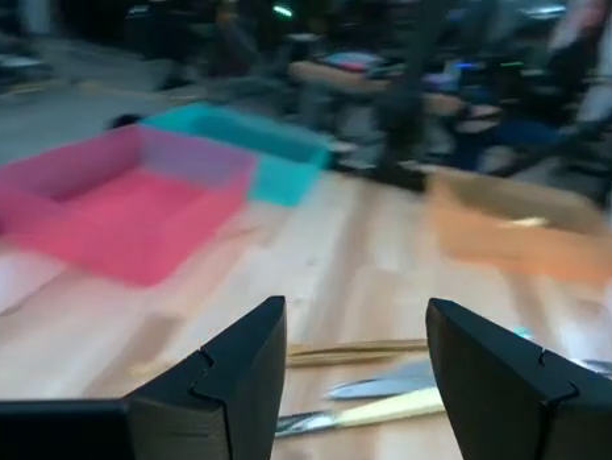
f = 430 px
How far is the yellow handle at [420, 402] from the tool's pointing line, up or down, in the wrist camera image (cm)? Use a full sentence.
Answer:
In the wrist view, the vertical jog that puts the tool tip in line with the yellow handle at [420, 402] is 16.3 centimeters down.
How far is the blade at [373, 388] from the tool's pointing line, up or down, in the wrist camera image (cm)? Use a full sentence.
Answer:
In the wrist view, the vertical jog that puts the tool tip in line with the blade at [373, 388] is 16.3 centimeters down.
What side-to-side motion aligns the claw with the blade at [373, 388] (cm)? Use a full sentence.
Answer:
The side offset from the fingertips to the blade at [373, 388] works out to 3.2 centimeters right.
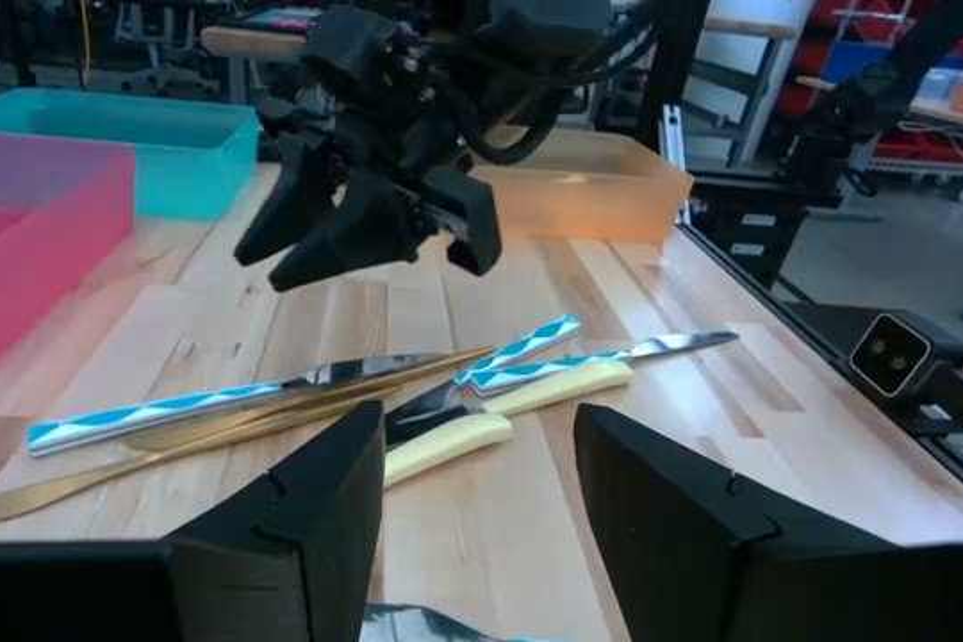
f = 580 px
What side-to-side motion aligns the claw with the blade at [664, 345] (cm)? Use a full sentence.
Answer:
The side offset from the fingertips to the blade at [664, 345] works out to 15.4 centimeters right.
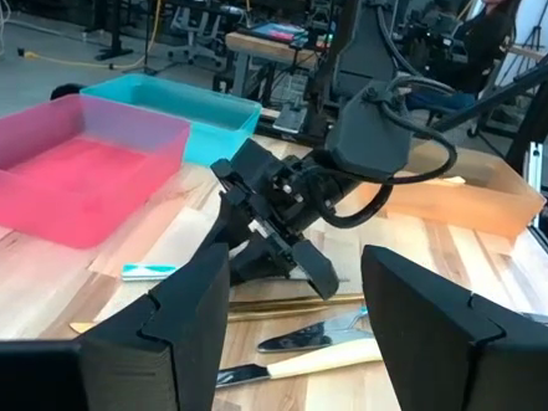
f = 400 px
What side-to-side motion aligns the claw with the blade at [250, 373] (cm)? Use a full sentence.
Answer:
The side offset from the fingertips to the blade at [250, 373] works out to 1.7 centimeters left.
